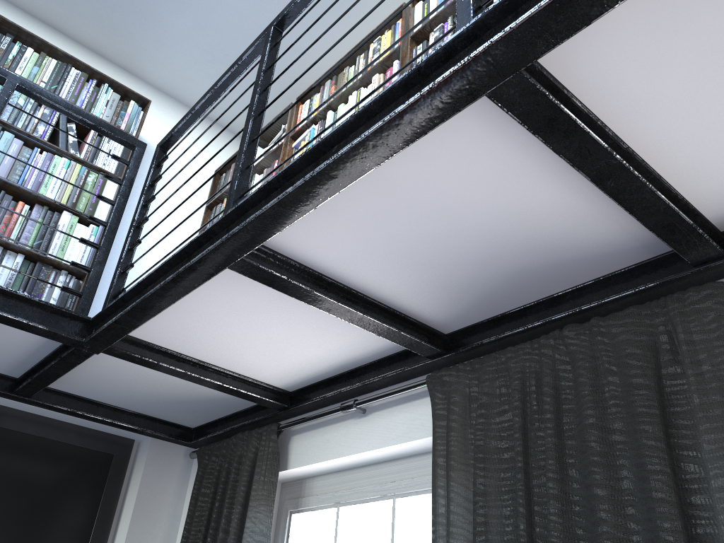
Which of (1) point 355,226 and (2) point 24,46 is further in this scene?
(2) point 24,46

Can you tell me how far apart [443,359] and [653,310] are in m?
0.73

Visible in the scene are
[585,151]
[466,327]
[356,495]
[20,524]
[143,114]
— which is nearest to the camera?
[585,151]

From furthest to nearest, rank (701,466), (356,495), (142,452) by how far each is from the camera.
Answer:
(142,452) > (356,495) > (701,466)

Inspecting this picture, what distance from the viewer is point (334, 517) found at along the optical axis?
8.12ft

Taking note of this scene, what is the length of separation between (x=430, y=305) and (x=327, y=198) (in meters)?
0.68

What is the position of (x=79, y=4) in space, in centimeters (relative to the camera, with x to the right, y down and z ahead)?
(-159, -136, 352)

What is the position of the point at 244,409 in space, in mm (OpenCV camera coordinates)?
(-547, 759, 2910)

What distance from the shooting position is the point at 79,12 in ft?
11.7

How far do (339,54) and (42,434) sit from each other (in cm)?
254

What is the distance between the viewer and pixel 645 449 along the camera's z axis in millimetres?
1385

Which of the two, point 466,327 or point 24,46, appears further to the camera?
point 24,46

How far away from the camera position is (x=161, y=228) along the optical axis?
12.0 ft

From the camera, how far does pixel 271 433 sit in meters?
2.62

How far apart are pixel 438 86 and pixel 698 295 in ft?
2.78

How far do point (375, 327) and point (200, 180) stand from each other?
2.40 m

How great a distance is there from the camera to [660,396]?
4.72ft

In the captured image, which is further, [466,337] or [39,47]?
[39,47]

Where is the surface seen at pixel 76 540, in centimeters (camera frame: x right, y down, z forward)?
(-131, 135, 288)

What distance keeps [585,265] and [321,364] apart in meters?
1.11

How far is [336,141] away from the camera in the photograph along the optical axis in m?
1.34

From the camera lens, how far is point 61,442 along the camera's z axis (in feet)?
9.80

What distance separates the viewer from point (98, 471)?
3.05 meters
